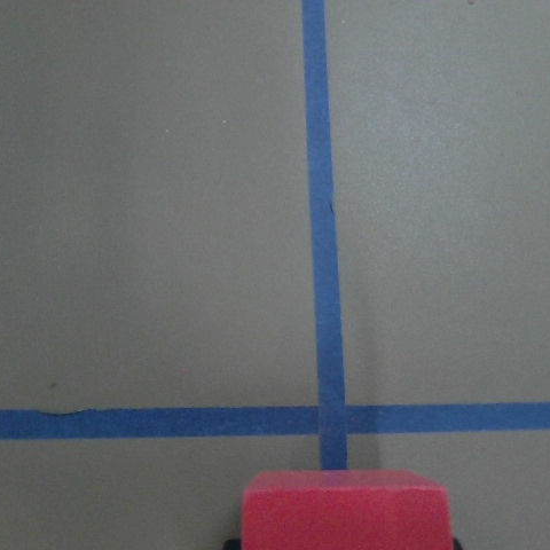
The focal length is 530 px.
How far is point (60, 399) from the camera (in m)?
0.188
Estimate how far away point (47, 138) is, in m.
0.212
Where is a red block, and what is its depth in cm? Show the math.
Pixel: (347, 509)
Edges: (243, 509), (448, 509)
Span in pixels = 448 - 243 = 205 px
Real span ≈ 5.5 cm
Distance = focal length * real span / span in pixels = 530 * 5.5 / 205 = 14.2 cm
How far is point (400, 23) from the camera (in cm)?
23.9
